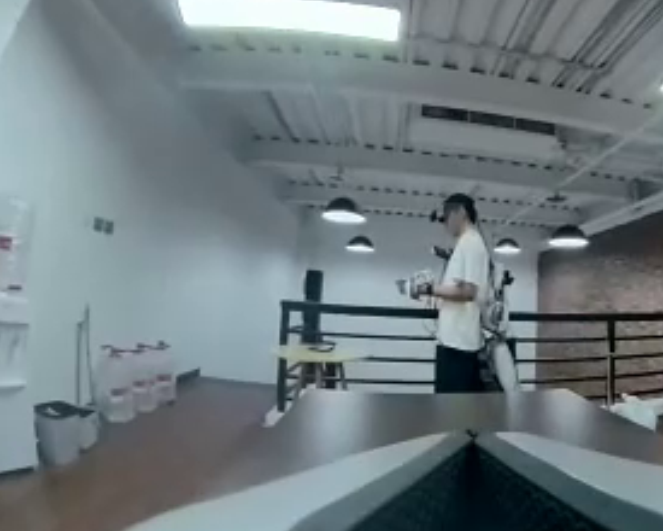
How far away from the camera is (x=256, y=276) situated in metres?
5.541

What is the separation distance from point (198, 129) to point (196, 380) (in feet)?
9.040

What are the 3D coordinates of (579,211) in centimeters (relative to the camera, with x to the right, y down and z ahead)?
(410.2, -92.0, 505.5)

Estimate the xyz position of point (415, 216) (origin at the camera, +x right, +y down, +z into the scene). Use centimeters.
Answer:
(137.6, -83.4, 595.8)

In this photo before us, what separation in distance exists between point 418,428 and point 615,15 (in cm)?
287.9

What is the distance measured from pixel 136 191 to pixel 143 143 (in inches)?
15.55

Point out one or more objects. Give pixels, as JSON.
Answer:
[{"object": "person", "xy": [466, 298]}]

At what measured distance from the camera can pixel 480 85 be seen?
2.787 metres

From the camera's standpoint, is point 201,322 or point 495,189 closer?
point 201,322

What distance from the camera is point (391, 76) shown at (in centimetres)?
290.3

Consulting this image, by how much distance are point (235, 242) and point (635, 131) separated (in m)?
4.746

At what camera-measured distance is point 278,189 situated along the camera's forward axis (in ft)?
19.766

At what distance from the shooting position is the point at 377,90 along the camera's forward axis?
2.912m

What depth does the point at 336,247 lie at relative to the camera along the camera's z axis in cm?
612.2

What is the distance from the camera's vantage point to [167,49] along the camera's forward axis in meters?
2.904

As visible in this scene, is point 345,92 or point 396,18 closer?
point 396,18

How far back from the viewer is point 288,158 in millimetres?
4943

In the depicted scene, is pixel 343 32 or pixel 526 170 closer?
pixel 343 32
